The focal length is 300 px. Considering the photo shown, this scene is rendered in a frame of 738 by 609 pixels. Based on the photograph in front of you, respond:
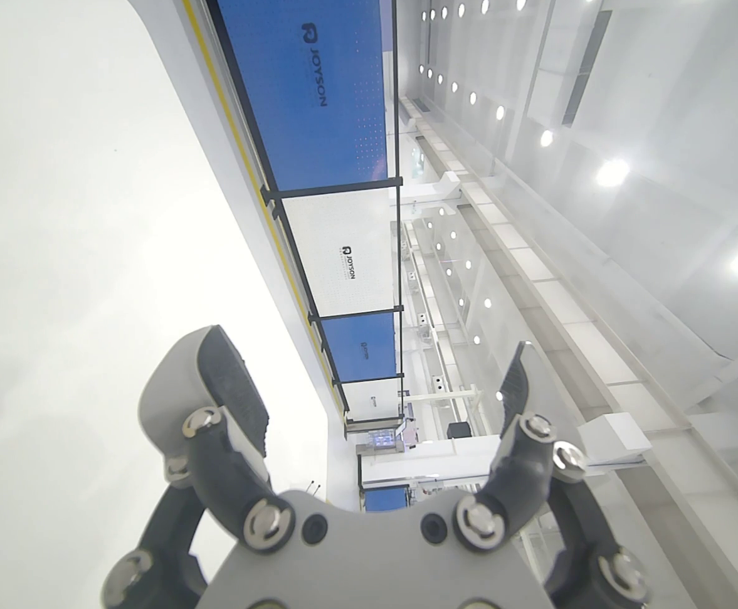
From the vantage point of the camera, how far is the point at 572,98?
11.939ft

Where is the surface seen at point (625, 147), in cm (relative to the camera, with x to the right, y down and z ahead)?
(267.3, -163.9, 297.7)

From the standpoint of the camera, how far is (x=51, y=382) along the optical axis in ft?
0.578

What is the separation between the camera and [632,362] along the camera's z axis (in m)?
3.019

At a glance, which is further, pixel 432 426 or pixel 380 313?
pixel 432 426

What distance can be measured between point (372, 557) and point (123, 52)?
43.9 centimetres

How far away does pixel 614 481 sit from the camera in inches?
111.52

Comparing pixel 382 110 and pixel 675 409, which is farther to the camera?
pixel 675 409

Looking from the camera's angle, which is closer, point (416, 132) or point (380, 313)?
point (380, 313)

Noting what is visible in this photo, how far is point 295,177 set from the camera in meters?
2.218

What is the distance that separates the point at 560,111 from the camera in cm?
377.3

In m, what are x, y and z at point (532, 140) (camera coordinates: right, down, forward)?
(2.442, -2.441, 4.369)

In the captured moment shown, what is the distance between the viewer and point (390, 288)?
2.759 meters

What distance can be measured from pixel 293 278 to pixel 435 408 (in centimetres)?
395.3

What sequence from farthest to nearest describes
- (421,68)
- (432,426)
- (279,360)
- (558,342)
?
(421,68), (432,426), (558,342), (279,360)

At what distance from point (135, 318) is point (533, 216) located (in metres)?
5.237

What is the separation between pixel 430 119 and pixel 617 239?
5.838 m

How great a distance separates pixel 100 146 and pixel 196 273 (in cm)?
14.9

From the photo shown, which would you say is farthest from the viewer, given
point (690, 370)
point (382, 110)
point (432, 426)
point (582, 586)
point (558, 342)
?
point (432, 426)

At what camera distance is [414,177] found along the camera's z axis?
673.6 centimetres

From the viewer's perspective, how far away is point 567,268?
390.6cm

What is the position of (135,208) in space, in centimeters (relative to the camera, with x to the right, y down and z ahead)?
(-21.9, -8.9, 27.4)

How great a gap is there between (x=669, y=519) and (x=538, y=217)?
12.870 feet
